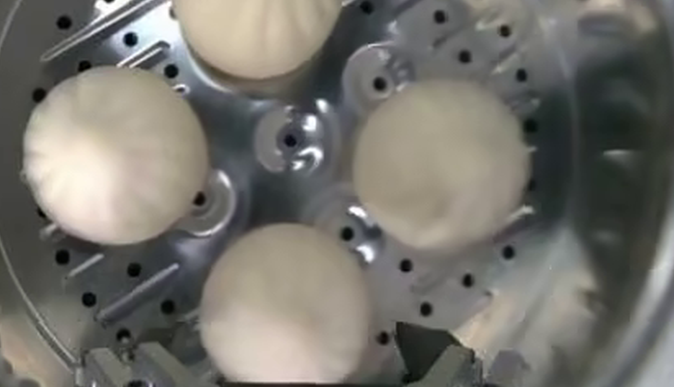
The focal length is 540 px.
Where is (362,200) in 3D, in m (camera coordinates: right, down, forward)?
(0.010, 0.003, 0.243)

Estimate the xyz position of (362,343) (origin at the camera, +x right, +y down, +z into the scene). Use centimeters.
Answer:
(1.0, 6.5, 23.2)

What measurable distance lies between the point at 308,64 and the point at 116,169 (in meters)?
0.107

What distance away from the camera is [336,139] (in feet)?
0.842

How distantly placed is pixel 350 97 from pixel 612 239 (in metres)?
0.126

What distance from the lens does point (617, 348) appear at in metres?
0.199

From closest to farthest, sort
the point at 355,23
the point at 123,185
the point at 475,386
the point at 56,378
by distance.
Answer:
the point at 475,386, the point at 123,185, the point at 56,378, the point at 355,23

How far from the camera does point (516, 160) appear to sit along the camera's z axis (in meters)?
0.226

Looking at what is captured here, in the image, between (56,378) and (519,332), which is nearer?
(56,378)

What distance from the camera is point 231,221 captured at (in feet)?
0.816

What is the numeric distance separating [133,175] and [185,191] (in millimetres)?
25

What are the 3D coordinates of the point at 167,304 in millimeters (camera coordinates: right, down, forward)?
(-81, 53, 245)

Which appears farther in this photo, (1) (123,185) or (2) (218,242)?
(2) (218,242)

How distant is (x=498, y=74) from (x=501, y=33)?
0.79 inches

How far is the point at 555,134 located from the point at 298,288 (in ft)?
0.489

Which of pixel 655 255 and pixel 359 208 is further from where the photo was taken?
pixel 359 208

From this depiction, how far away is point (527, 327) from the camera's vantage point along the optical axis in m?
0.263

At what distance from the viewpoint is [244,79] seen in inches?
9.86

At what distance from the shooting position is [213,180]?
0.813 ft

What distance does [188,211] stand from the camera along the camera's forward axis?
0.806 ft

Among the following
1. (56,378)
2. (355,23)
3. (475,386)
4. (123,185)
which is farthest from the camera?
(355,23)

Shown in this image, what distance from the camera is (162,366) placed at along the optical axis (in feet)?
0.509

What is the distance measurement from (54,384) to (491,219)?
0.200 meters
